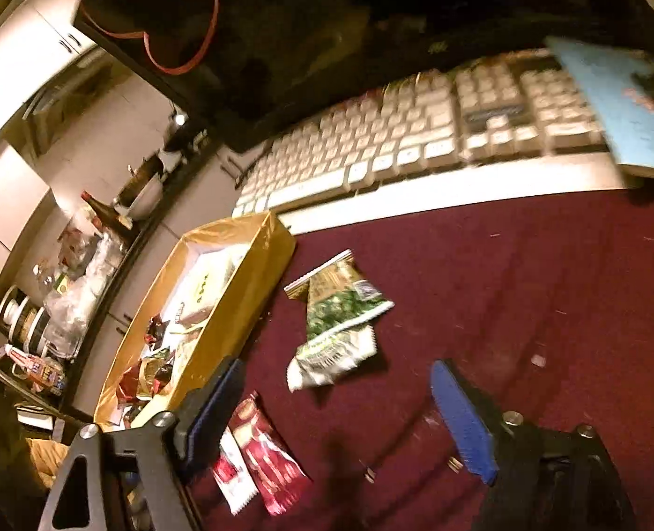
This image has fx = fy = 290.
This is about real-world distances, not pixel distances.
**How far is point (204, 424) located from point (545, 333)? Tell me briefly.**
About 14.5 centimeters.

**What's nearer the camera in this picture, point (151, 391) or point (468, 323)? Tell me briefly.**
Point (468, 323) is the nearer one.

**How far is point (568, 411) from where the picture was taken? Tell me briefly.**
Depth: 7.8 centimeters.

